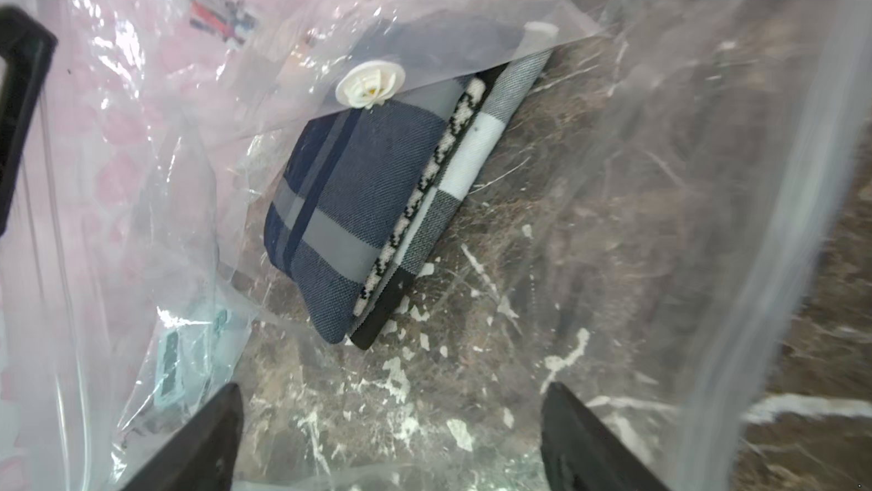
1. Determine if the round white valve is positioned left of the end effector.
Yes.
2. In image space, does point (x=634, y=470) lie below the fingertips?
Yes.
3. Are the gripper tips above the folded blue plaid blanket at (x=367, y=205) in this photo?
No.
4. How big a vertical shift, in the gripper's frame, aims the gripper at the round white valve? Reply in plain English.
On the wrist cam picture, the round white valve is away from where the fingers aim, vertically, by 2.8 centimeters up.
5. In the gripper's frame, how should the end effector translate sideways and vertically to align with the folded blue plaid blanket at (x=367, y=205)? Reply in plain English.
The in-plane displacement from the gripper axis to the folded blue plaid blanket at (x=367, y=205) amounts to 2.0 centimeters to the left and 6.1 centimeters down.
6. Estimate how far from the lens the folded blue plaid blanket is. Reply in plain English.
The picture puts the folded blue plaid blanket at a depth of 31.4 centimeters.
